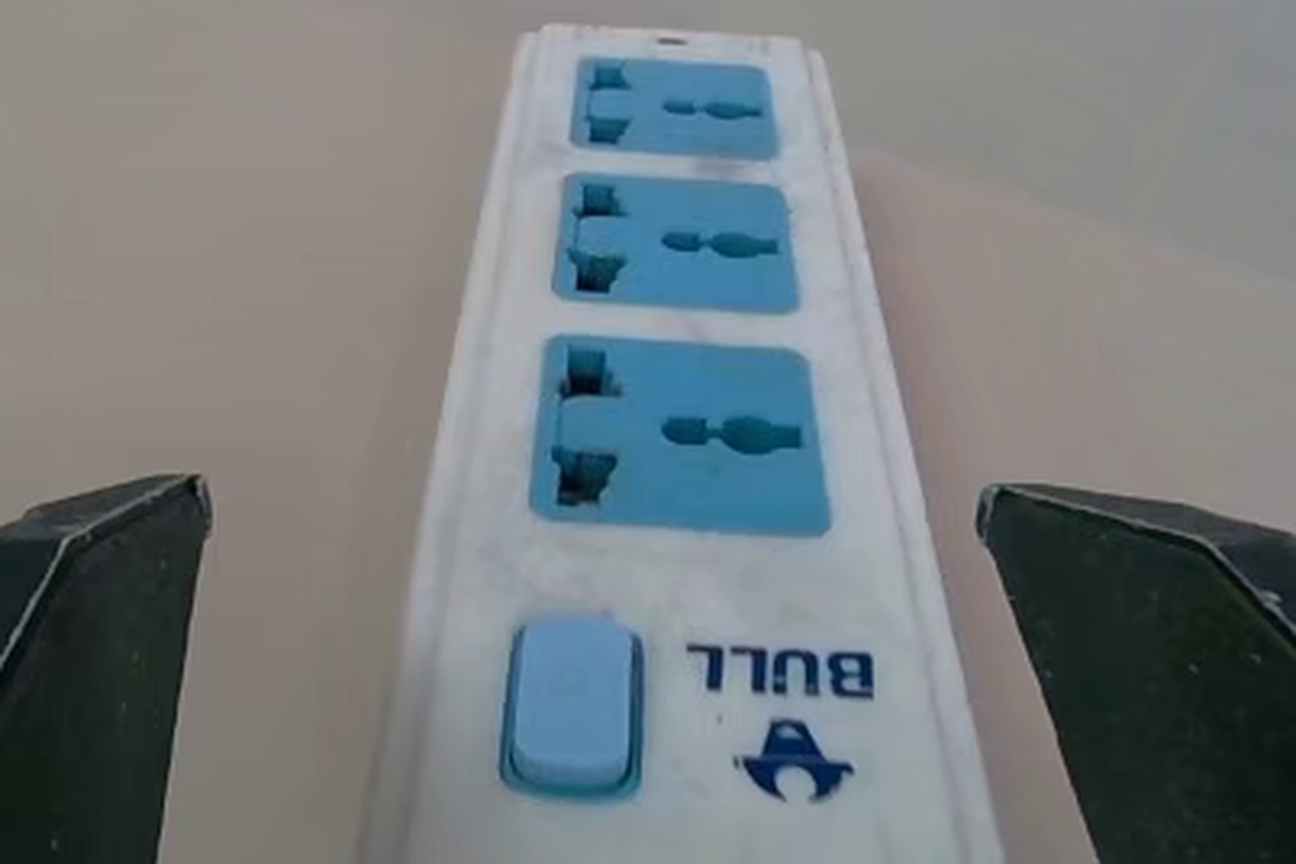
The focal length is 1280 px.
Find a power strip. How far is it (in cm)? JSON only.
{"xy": [681, 814], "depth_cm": 11.2}
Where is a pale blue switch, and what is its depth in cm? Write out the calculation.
Position in the image: (572, 691)
Edge pixels: (507, 706), (639, 706)
Size in the image = 639 - 507 = 132 px
Actual size: about 1.2 cm
Distance = focal length * actual size / size in the image = 1280 * 1.2 / 132 = 11.6 cm
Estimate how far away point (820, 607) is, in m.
0.13
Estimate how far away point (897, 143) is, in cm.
25.6
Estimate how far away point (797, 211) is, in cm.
19.3
